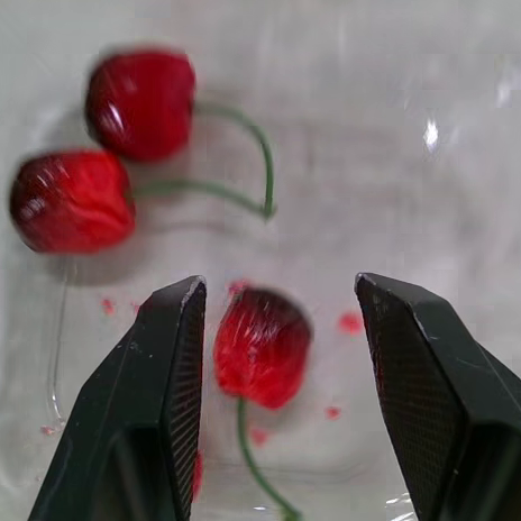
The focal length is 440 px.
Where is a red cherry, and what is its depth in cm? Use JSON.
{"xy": [71, 207], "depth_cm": 11.7}
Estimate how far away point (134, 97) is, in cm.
11.9
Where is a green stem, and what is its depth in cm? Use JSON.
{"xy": [283, 504], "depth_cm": 12.3}
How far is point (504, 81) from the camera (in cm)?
12.9
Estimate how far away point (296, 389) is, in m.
0.12
